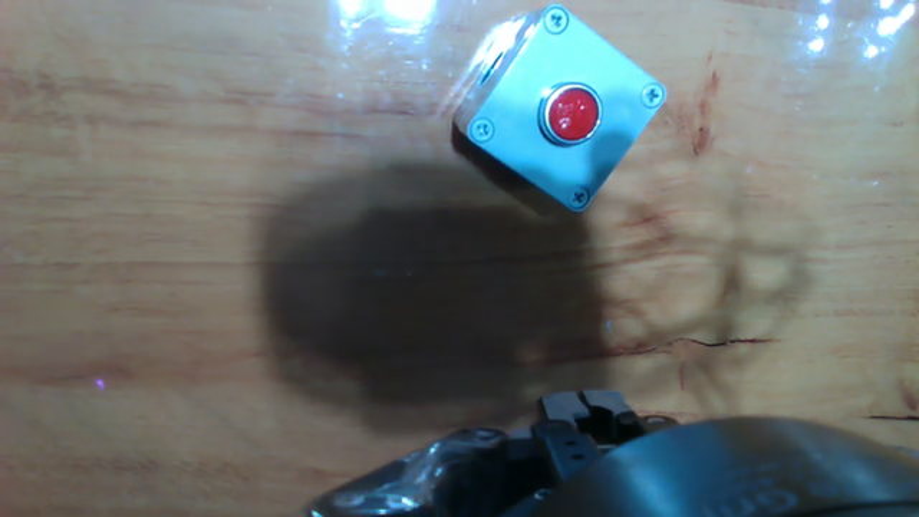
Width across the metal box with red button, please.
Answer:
7.4 cm
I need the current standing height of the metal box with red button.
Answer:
9.6 cm
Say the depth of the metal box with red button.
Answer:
30.3 cm
